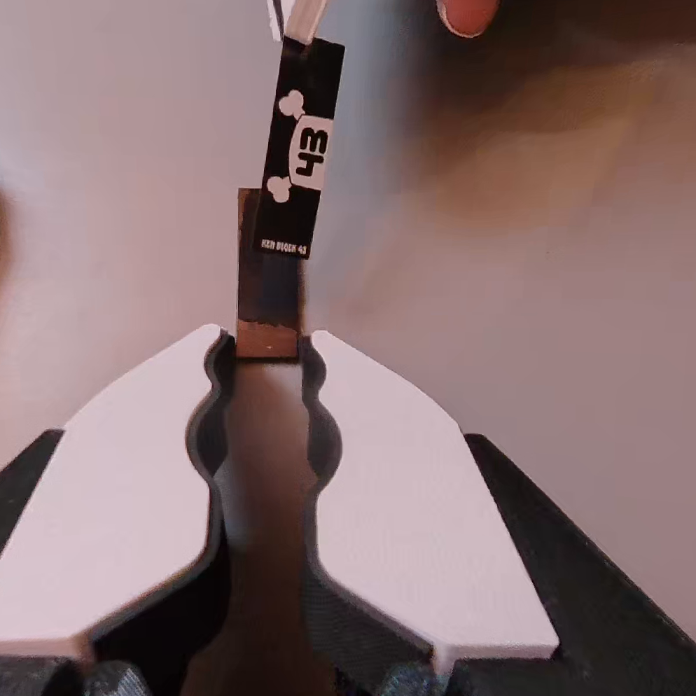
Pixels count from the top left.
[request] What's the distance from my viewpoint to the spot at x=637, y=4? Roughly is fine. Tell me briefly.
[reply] 20 cm, roughly.
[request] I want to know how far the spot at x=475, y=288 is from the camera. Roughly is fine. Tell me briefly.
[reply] Around 16 cm.
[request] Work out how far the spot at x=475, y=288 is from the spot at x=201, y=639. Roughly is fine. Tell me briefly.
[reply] That's roughly 12 cm.
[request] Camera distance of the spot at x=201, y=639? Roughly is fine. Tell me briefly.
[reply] I'd say 7 cm.
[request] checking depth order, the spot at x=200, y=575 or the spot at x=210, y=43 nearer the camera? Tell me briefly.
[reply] The nearer one is the spot at x=200, y=575.
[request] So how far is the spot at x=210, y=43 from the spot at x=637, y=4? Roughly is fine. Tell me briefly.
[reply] I'd say 13 cm.
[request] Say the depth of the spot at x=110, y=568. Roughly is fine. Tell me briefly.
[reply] Maybe 7 cm.
